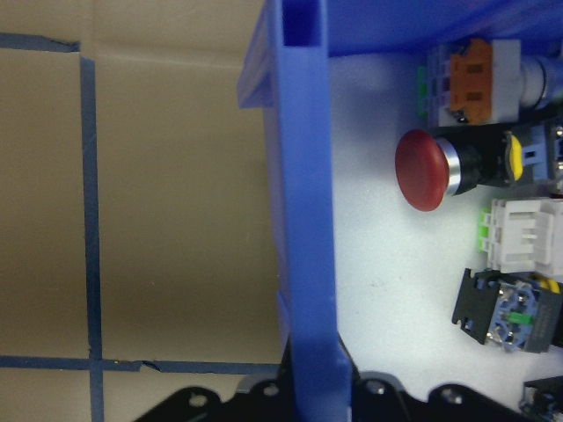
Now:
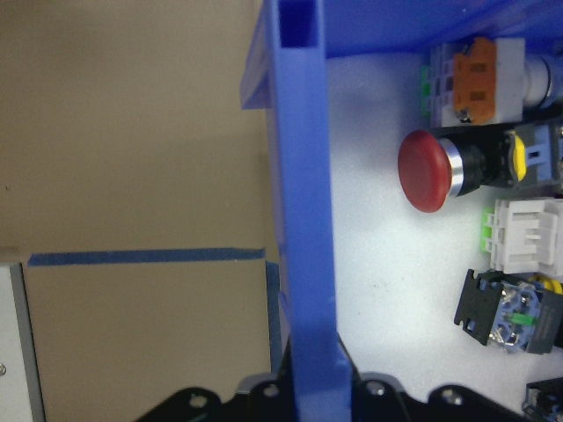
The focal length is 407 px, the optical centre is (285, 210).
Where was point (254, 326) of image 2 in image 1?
[68, 133]
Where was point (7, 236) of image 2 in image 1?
out of view
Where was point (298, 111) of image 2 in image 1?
moved
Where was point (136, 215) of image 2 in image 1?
out of view
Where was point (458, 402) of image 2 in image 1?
on the gripper
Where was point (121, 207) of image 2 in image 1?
out of view
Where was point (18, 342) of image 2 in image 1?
out of view
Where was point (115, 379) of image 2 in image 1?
out of view
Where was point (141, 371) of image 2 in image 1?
out of view
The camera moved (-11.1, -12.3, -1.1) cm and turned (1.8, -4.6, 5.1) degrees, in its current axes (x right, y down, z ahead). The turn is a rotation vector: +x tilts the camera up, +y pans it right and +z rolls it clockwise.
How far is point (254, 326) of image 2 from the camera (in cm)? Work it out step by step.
Same point in image 1: (68, 133)
Lens distortion: small
Corrected for the turn = (68, 133) rotated by (-1.8, 4.6, -5.1) degrees = (104, 166)
Parallax in y = 166 - 326 = -160 px
Pixels from centre = 166 - 210 = -44 px
Depth = (focal length × move down - pixels from centre × move ahead) / parallax = (407 × (-12.3) - (-44) × (-1.1)) / (-160) = (-5006.1 - 48.4) / (-160) = -5054.5 / (-160) = 31.6 cm
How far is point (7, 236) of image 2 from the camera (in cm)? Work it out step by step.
Same point in image 1: out of view, so can't triangulate
Estimated depth ≈ 30.2 cm
